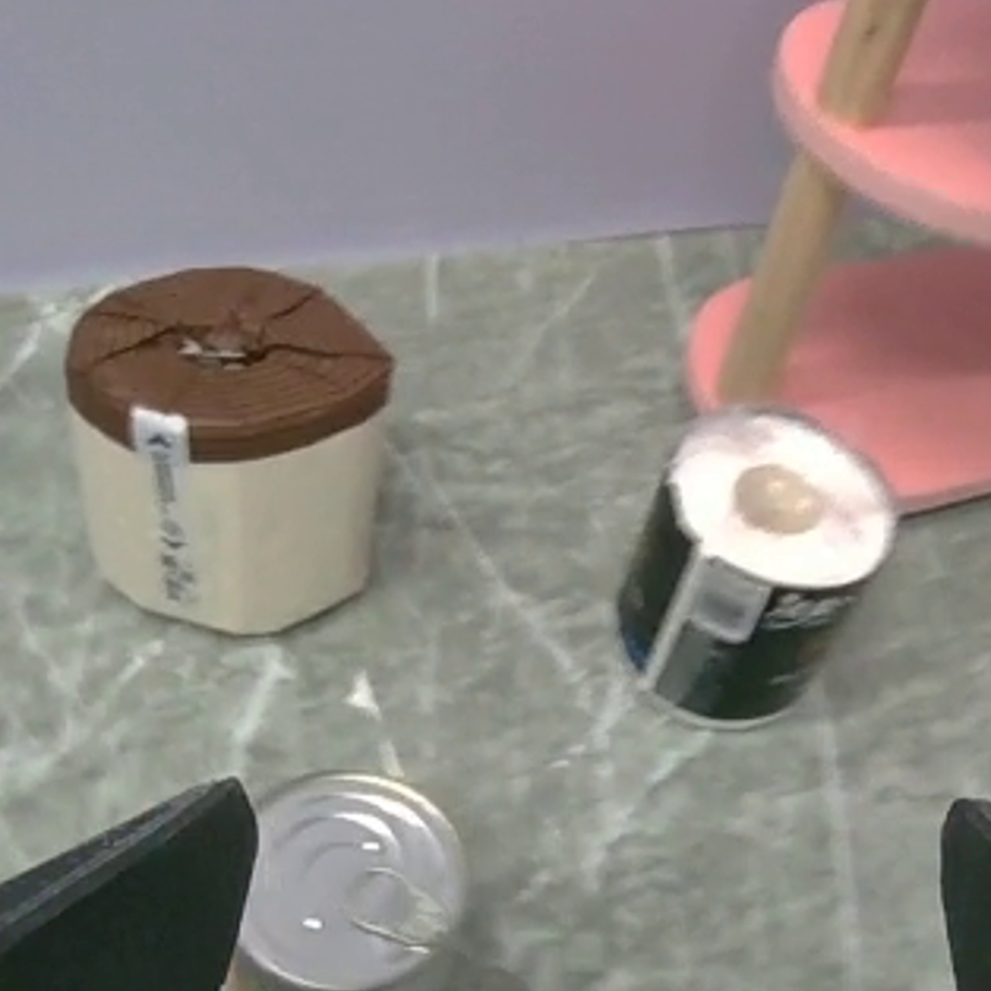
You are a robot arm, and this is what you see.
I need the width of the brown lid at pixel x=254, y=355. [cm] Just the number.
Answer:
12.0
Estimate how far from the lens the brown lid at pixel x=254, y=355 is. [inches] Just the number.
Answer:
18.8
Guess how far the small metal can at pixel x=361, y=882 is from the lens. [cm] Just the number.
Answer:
37.3
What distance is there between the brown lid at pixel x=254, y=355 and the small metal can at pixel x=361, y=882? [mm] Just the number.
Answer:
224
